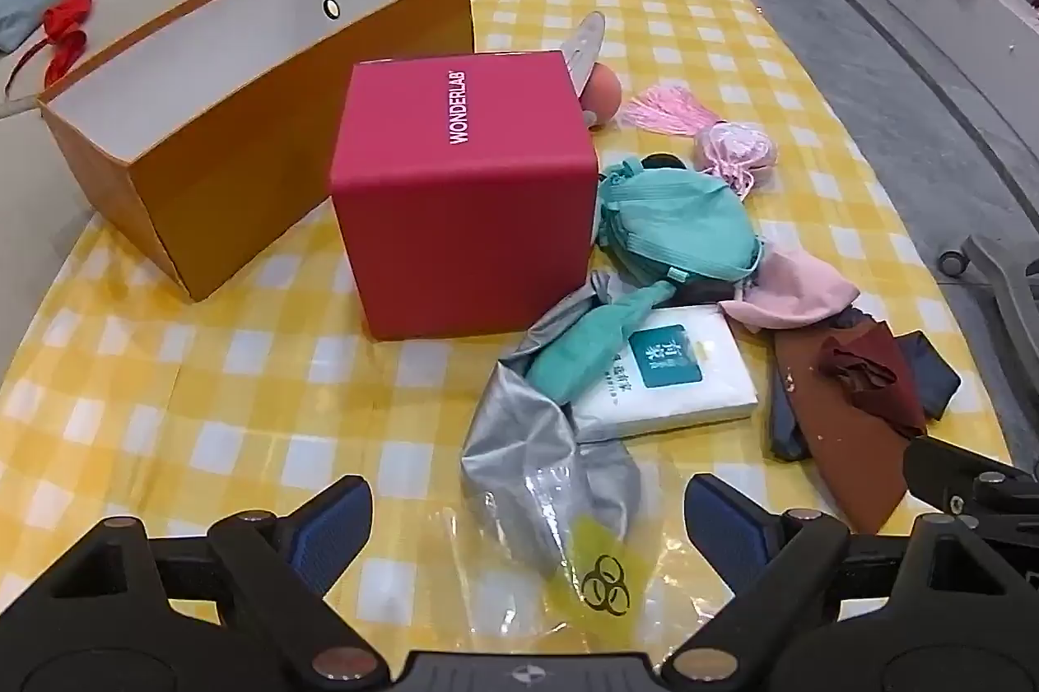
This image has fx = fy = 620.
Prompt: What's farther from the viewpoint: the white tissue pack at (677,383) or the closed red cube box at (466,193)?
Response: The white tissue pack

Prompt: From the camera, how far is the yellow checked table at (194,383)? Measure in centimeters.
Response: 32.8 centimeters

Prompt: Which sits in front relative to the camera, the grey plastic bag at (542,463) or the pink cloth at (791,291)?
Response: The grey plastic bag

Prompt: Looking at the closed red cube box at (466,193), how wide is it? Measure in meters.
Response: 0.118 meters

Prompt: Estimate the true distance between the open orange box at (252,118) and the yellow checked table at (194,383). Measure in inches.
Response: 6.4 inches

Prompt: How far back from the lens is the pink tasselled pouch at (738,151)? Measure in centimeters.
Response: 41.2 centimeters

